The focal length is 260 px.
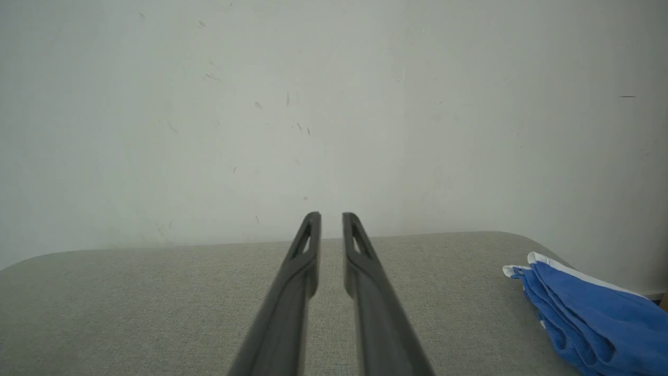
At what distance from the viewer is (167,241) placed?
680mm

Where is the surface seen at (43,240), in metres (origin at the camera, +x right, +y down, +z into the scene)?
(-0.836, 0.150, 0.706)

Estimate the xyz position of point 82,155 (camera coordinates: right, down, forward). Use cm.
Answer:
(-59.0, -7.6, 58.8)

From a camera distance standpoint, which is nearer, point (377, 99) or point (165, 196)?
point (377, 99)

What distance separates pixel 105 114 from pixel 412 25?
652mm

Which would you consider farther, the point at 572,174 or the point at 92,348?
the point at 572,174

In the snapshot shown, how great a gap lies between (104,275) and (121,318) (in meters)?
0.16

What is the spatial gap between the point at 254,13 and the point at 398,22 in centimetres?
25.7

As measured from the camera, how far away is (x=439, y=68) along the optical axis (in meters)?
0.48

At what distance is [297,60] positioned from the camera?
48.3cm

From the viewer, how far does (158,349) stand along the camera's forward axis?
27.2 centimetres

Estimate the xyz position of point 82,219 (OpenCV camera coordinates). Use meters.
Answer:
(-0.670, 0.085, 0.669)

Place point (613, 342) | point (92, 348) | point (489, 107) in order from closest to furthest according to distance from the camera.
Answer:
point (613, 342) → point (92, 348) → point (489, 107)

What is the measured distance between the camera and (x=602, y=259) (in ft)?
2.02

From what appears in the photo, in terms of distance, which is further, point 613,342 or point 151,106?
point 151,106

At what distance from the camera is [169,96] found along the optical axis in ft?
1.71

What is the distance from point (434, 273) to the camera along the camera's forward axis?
14.52 inches

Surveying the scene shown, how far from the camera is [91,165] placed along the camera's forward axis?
0.60 meters

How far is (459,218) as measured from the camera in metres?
0.60

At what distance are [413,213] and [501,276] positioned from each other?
0.849ft

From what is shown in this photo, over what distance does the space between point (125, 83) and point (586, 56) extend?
0.89 metres

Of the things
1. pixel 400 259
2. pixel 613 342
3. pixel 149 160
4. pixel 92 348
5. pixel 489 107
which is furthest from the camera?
pixel 149 160

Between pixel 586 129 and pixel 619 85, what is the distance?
0.09 meters
